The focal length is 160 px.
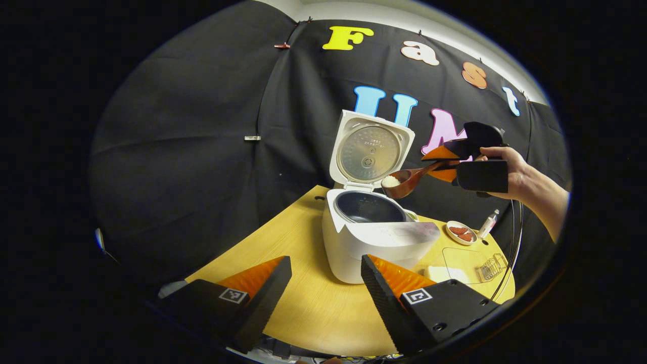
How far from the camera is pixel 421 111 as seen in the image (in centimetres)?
64.5

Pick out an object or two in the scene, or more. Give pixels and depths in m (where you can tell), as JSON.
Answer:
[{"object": "rice cooker", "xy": [376, 237], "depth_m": 0.250}, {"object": "wooden spoon", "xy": [404, 182]}]

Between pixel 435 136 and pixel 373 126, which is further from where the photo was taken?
pixel 435 136

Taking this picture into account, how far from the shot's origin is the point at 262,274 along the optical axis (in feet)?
0.327

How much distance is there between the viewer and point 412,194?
0.800m

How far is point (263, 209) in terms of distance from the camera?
0.982m

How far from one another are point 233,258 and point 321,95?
89.8 cm

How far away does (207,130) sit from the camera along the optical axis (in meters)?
0.546

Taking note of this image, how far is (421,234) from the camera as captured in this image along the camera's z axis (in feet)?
0.874

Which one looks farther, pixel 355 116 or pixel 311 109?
pixel 311 109

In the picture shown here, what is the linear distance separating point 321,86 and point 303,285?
3.195 ft

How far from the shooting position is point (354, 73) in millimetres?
667

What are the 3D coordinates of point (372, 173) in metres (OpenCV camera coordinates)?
(0.154, -0.045, 0.511)

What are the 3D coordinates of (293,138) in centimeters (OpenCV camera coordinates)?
(-17.5, -30.1, 86.5)

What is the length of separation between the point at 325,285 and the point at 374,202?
1.073 ft

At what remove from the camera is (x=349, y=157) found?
467 millimetres

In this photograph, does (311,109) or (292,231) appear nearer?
(292,231)

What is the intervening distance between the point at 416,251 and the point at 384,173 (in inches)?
12.55
